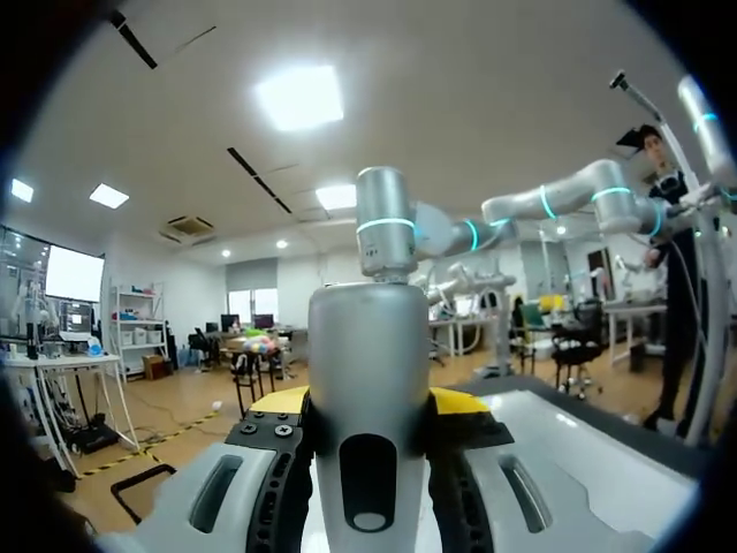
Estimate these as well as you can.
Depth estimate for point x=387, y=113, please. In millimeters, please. 1743 mm, roughly.
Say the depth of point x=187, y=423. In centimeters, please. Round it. Point x=187, y=423 sits about 153 cm away.
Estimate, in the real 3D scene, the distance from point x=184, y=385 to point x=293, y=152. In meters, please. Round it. Roughly 3.54 m.
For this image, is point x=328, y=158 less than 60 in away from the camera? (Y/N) N.
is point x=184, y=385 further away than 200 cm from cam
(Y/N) Y.
